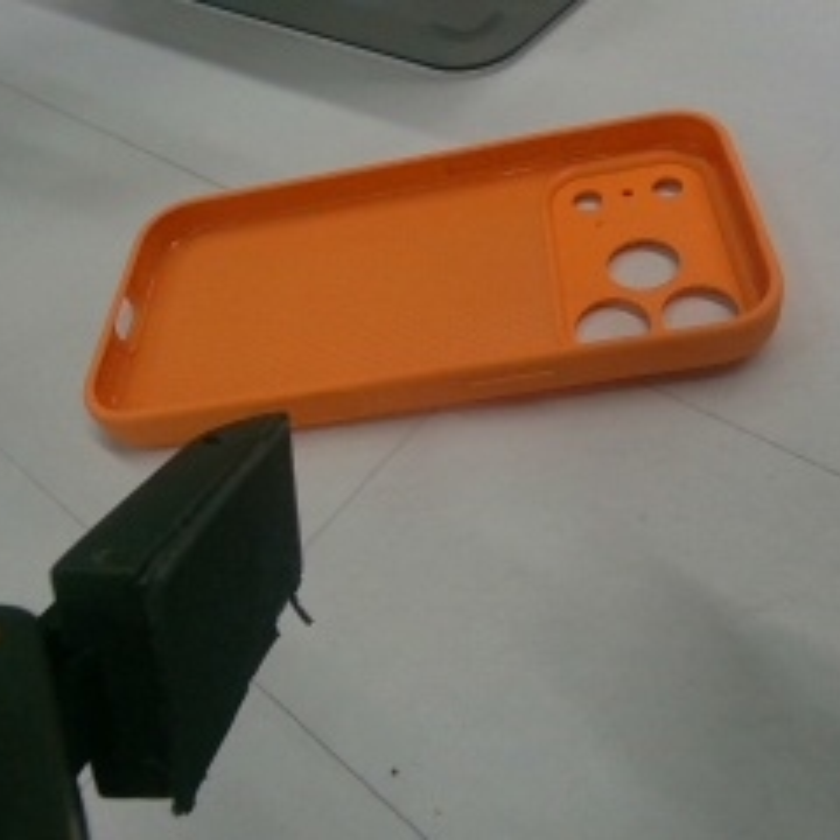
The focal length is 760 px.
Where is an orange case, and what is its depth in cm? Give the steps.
Location: (379, 288)
Edges: (103, 329), (764, 227)
Size in the image = sqrt((764 - 103)^2 + (329 - 227)^2) = 669 px
Real size: about 15.5 cm
Depth = focal length * real size / size in the image = 760 * 15.5 / 669 = 17.6 cm
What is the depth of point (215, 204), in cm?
20.5
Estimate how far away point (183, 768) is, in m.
0.07
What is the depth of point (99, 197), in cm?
23.2
